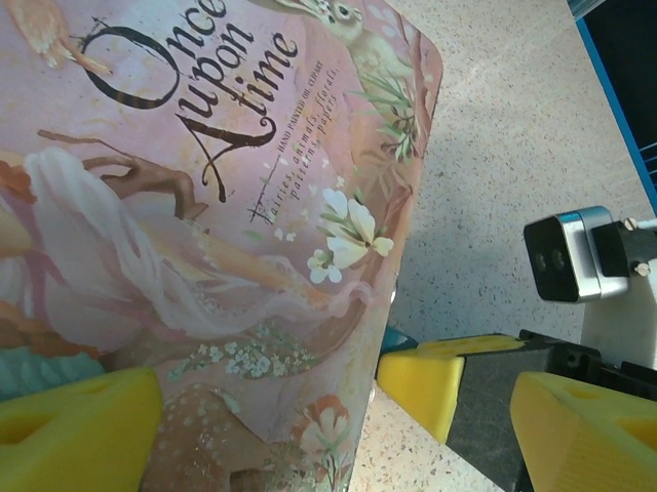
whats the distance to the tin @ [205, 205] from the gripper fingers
6.3 centimetres.
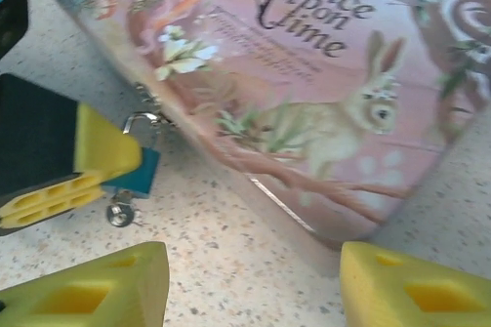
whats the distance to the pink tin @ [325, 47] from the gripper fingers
11.9 centimetres.
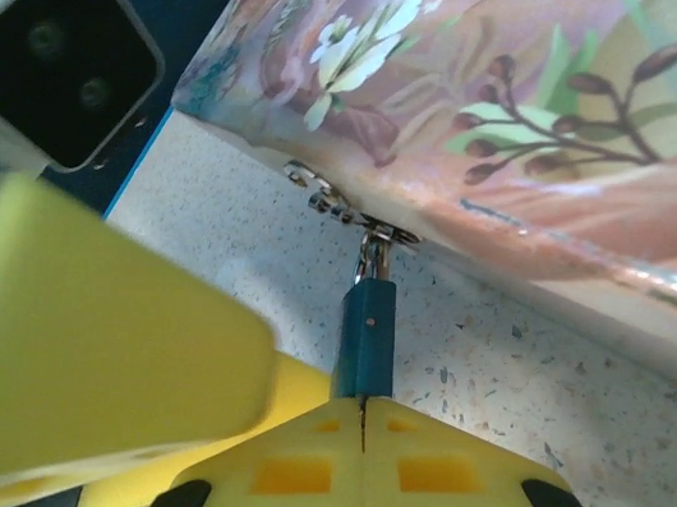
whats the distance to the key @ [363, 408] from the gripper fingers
0.9 centimetres.
